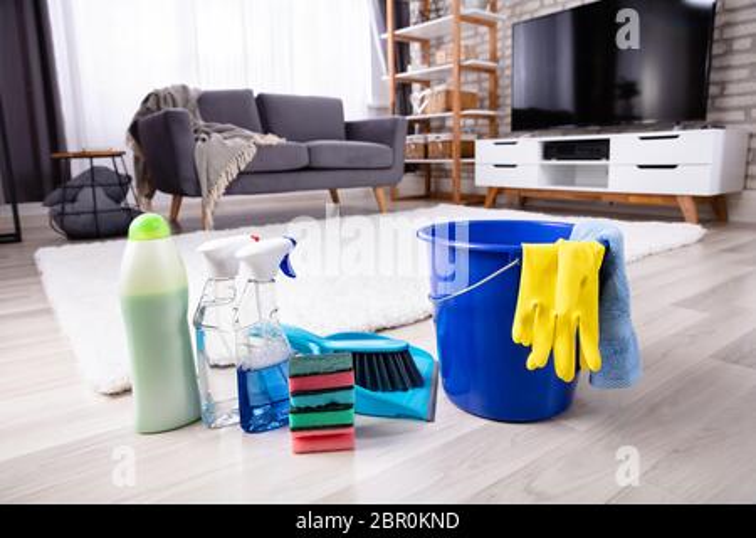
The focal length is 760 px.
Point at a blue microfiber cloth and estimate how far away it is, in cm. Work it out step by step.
Pixel: (614, 310)
Edges: (600, 219), (622, 387)
Size in the image = sqrt((622 - 600)**2 + (387 - 219)**2) = 169 px
Actual size ~ 23.7 cm
Distance = focal length * actual size / size in the image = 760 * 23.7 / 169 = 106.6 cm
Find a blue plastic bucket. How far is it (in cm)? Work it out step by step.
Pixel: (489, 318)
Edges: (471, 221), (508, 421)
Size in the image = sqrt((508 - 471)**2 + (421 - 221)**2) = 203 px
Actual size ~ 29.9 cm
Distance = focal length * actual size / size in the image = 760 * 29.9 / 203 = 111.9 cm
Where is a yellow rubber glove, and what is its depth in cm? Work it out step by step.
Pixel: (577, 306)
Edges: (573, 379), (580, 241)
Size in the image = sqrt((580 - 573)**2 + (379 - 241)**2) = 138 px
Actual size ~ 18.2 cm
Distance = focal length * actual size / size in the image = 760 * 18.2 / 138 = 100.2 cm
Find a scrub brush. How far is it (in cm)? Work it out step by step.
Pixel: (367, 358)
Edges: (284, 328), (424, 382)
Size in the image = sqrt((424 - 284)**2 + (382 - 328)**2) = 150 px
Actual size ~ 23.2 cm
Distance = focal length * actual size / size in the image = 760 * 23.2 / 150 = 117.5 cm
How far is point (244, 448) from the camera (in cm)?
108.4
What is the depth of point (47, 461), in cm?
106.9
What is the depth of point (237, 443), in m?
1.098
